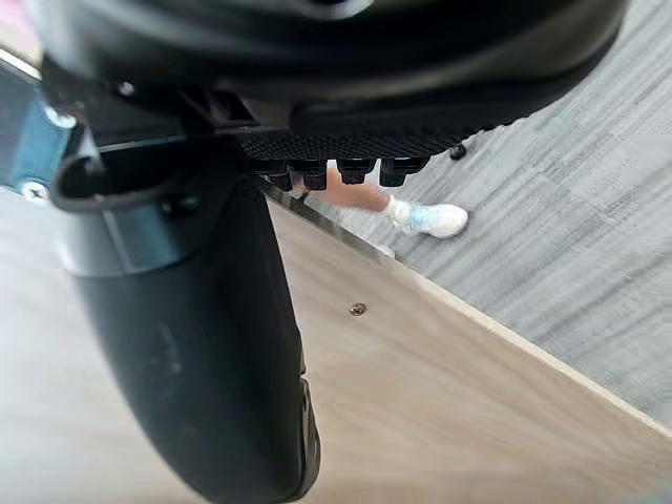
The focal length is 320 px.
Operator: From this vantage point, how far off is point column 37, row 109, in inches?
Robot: About 4.9 in
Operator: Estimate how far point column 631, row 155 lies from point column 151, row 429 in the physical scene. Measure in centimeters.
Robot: About 92.0 cm
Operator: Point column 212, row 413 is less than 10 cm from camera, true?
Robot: Yes
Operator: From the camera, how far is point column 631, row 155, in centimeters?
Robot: About 66.3 cm
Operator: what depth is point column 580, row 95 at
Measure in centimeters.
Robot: About 83.4 cm
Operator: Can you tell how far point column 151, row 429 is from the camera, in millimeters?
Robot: About 62 mm
